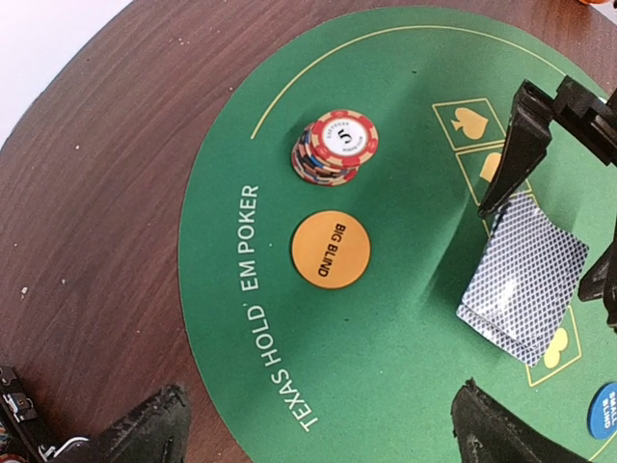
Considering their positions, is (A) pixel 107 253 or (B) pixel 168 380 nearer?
(B) pixel 168 380

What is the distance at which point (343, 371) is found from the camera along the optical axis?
18.7 centimetres

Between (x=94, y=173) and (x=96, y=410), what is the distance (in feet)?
0.63

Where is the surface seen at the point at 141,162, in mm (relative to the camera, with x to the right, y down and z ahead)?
(-140, -62, 227)

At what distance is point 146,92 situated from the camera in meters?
0.24

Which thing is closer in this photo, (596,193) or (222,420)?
(222,420)

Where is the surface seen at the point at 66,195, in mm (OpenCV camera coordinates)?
(-220, -40, 222)

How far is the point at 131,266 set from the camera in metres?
0.21

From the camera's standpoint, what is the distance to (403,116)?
0.750 ft

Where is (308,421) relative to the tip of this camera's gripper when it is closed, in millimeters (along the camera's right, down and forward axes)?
(-7, 59, 86)

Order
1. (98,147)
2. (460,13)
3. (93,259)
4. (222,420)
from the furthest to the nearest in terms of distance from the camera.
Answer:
(460,13), (98,147), (93,259), (222,420)

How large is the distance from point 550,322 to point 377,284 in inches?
4.54

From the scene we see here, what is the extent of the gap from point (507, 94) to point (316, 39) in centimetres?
17.7

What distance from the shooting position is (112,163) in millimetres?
228

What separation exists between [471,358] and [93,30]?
1.673 ft

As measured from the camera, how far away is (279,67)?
9.53 inches

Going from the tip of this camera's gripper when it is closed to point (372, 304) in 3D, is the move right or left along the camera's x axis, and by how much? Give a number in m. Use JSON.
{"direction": "right", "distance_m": 0.033}

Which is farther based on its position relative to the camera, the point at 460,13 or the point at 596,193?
the point at 460,13

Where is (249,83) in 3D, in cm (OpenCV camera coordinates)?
(-5.6, -12.8, 23.8)

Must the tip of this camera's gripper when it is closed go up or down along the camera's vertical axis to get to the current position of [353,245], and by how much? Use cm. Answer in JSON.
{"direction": "up", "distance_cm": 4.9}

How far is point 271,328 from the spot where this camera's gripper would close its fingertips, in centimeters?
10.5

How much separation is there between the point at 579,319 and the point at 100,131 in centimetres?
43.0

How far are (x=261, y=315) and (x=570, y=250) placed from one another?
0.20 metres

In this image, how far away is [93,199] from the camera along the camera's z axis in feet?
0.72

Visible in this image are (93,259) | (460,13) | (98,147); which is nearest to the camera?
(93,259)

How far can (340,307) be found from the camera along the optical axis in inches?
7.73

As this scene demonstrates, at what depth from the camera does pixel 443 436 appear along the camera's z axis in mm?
174
